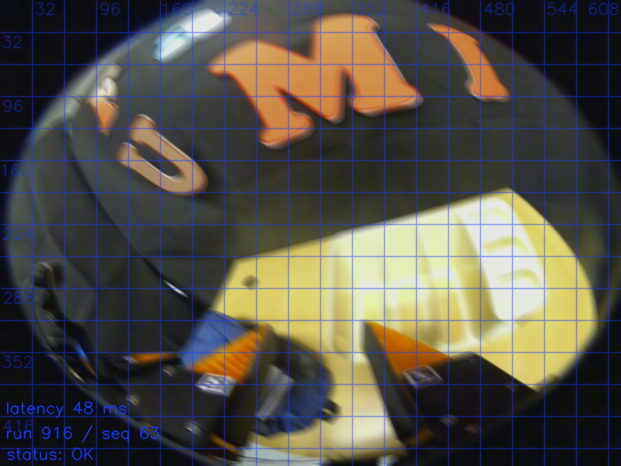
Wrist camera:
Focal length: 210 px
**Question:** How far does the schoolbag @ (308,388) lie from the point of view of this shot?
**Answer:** 281 mm

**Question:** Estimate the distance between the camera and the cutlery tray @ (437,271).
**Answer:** 399 mm

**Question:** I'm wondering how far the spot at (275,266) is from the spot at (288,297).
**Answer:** 159 mm

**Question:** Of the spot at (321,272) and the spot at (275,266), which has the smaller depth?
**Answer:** the spot at (321,272)

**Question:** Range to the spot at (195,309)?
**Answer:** 824 mm

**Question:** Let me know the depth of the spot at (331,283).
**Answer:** 351 mm

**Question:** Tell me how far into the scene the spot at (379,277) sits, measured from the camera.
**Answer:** 452 mm

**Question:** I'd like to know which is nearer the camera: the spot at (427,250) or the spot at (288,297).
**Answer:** the spot at (427,250)

